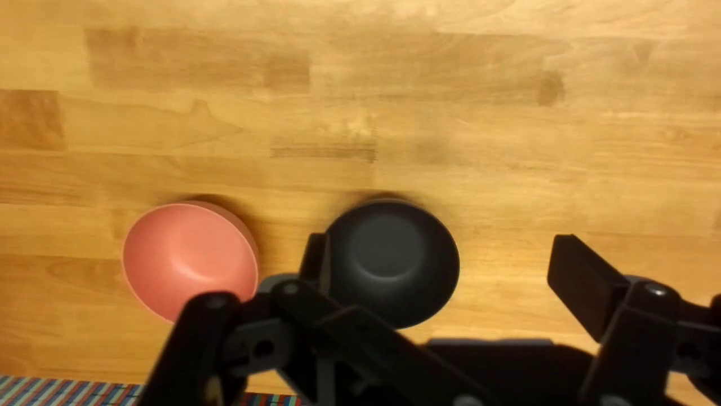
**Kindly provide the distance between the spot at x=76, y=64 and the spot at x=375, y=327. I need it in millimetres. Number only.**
578

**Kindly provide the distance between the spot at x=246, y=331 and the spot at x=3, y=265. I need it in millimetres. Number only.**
702

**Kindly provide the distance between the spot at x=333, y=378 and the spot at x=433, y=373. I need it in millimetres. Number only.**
33

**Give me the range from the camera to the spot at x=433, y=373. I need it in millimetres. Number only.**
75

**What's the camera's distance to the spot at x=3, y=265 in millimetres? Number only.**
605

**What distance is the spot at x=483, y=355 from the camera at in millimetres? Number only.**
91

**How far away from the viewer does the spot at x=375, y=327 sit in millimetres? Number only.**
91

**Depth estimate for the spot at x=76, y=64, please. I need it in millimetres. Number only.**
505

